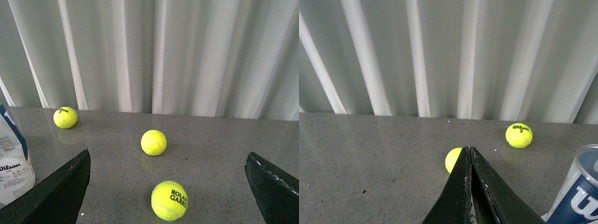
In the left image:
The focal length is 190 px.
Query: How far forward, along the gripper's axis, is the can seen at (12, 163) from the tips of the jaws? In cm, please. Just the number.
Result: 15.9
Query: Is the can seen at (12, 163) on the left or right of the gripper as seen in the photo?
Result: left
